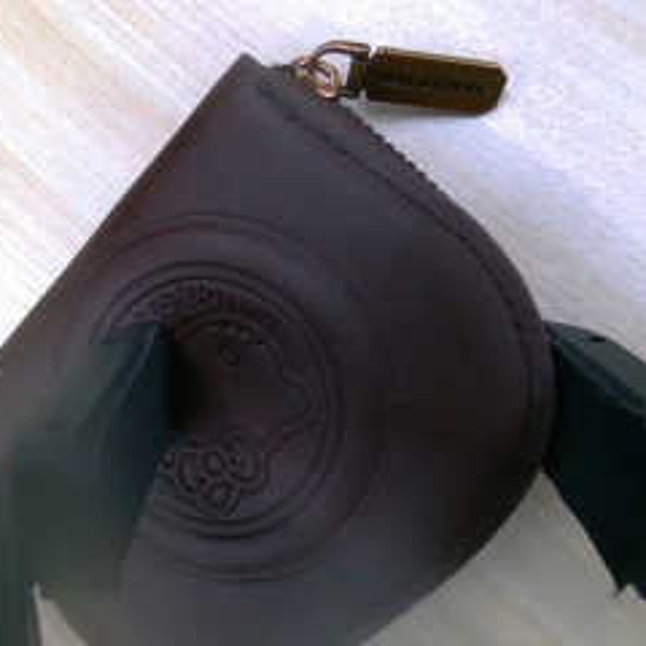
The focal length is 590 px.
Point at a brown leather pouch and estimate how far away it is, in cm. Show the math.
Position in the image: (337, 297)
Edges: (76, 259), (452, 568)
Size in pixels = √((452 - 76)² + (568 - 259)²) = 487 px
Real size ≈ 7.8 cm
Distance = focal length × real size / size in pixels = 590 × 7.8 / 487 = 9.4 cm
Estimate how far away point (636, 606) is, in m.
0.111
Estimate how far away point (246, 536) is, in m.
0.102
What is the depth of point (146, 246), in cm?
10.4
